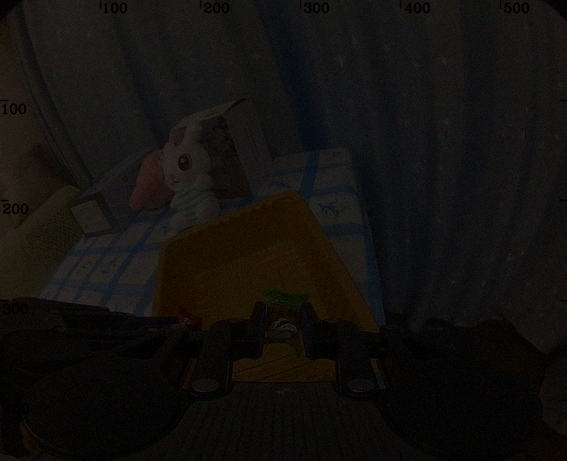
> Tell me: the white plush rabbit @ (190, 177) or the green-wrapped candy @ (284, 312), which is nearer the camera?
green-wrapped candy
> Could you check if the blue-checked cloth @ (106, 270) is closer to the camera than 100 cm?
Yes.
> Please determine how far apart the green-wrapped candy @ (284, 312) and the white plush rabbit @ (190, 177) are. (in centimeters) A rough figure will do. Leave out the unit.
38
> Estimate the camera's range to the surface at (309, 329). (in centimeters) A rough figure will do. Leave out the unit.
10
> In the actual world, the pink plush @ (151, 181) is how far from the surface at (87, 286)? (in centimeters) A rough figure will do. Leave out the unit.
29
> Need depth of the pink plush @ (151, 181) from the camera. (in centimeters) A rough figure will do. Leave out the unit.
56
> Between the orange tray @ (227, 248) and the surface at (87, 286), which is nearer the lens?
orange tray @ (227, 248)
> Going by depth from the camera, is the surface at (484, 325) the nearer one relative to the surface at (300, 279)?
No.
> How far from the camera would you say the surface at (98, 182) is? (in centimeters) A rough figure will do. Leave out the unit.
61
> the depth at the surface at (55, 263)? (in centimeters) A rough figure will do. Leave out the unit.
101
